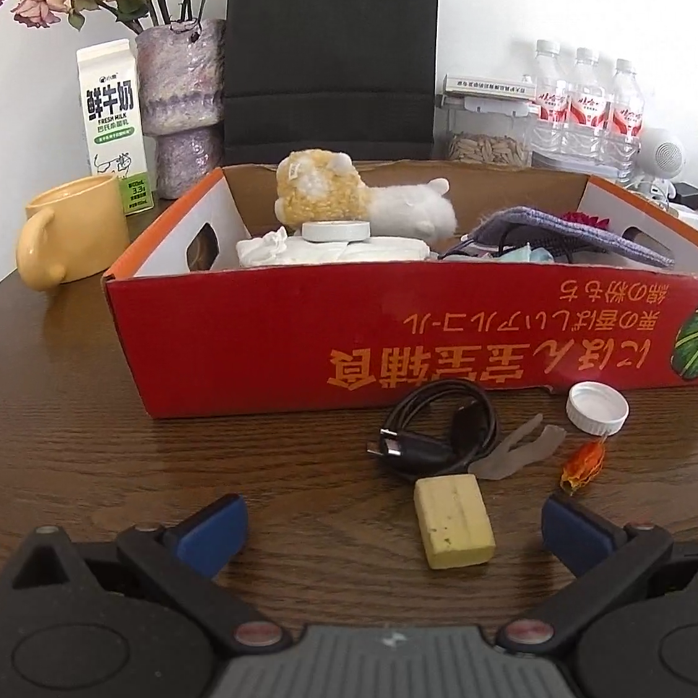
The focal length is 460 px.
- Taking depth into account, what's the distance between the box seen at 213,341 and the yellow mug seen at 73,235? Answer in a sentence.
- The Euclidean distance from the box seen at 213,341 to the yellow mug seen at 73,235 measures 25.9 cm.
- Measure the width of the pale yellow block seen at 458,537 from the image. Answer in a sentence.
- From the image, the width of the pale yellow block seen at 458,537 is estimated at 2.3 cm.
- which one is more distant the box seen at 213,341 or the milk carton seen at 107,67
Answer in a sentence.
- Checking the box seen at 213,341 against the milk carton seen at 107,67, the farther from the camera turns out to be the milk carton.
